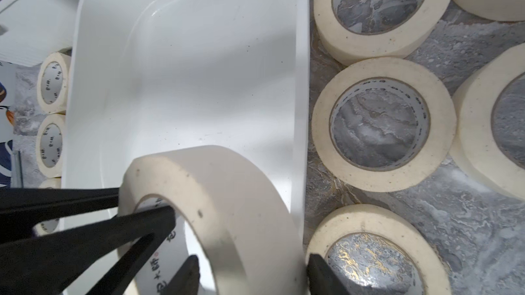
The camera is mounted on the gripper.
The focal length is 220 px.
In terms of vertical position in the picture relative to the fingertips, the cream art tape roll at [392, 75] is further up.
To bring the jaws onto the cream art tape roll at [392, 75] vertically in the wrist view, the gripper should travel 51 millimetres up.
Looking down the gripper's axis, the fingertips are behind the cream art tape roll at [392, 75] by 139 millimetres.
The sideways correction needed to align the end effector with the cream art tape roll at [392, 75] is 121 millimetres right.
